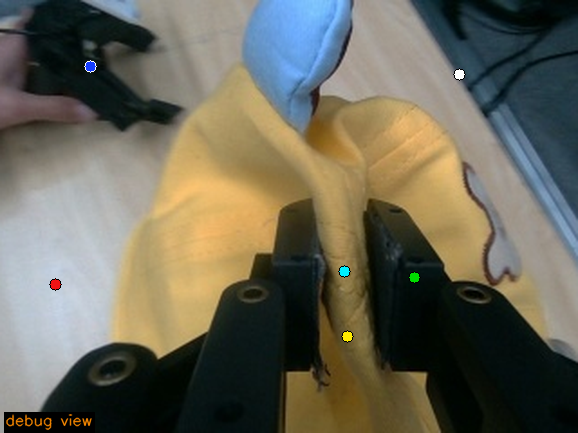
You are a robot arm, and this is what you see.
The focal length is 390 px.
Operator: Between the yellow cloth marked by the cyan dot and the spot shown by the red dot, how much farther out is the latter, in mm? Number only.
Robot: 252
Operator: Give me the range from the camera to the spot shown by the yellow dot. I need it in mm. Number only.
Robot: 86
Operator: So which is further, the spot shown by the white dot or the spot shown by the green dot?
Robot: spot shown by the white dot
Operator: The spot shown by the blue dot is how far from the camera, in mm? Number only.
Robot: 326
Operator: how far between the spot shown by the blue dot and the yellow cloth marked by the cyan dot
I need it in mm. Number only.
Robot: 327
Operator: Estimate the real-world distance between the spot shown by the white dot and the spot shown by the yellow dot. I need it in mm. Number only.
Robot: 1381
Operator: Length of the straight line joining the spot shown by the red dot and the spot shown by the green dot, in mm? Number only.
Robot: 349
